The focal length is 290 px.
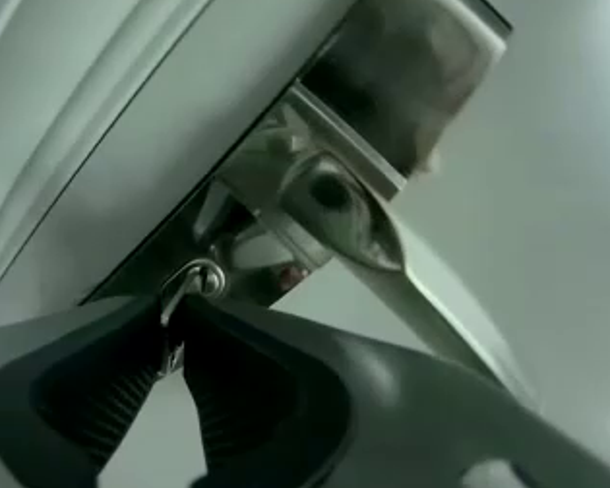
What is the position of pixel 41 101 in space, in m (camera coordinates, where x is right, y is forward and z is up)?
(-0.139, 0.101, 0.072)

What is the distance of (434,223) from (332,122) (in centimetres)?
7.1

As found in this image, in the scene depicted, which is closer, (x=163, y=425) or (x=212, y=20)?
(x=212, y=20)

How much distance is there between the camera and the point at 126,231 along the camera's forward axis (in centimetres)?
14.0

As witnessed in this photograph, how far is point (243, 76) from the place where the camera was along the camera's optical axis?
0.12 m

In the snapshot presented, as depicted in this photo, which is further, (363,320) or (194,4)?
(363,320)

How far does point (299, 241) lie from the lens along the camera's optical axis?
5.27 inches

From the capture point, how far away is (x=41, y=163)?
0.390ft

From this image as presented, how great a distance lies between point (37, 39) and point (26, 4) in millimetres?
23

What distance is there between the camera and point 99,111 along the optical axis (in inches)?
4.55

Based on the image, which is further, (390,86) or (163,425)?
(163,425)

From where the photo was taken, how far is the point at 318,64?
11.5 centimetres

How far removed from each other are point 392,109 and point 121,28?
13.9cm

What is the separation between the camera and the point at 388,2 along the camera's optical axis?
11.1cm

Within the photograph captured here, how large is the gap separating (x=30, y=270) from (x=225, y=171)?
0.16 m

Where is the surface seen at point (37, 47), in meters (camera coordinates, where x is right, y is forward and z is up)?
(-0.135, 0.085, 0.100)

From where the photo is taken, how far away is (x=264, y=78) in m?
0.12

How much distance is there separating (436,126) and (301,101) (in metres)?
0.06

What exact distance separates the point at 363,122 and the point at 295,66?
1.60 inches

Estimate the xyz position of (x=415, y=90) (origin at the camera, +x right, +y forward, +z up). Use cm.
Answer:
(5.2, 12.3, 6.2)

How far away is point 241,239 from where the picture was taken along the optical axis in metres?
0.14
